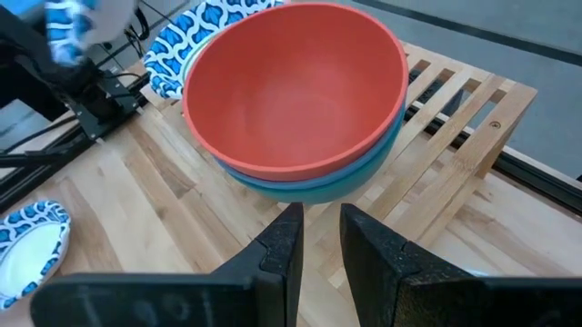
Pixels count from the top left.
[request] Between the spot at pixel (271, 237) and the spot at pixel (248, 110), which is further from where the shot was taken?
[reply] the spot at pixel (248, 110)
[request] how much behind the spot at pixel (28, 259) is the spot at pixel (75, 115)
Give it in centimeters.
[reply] 16.3 centimeters
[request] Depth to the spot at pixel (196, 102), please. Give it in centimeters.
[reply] 19.8 centimeters
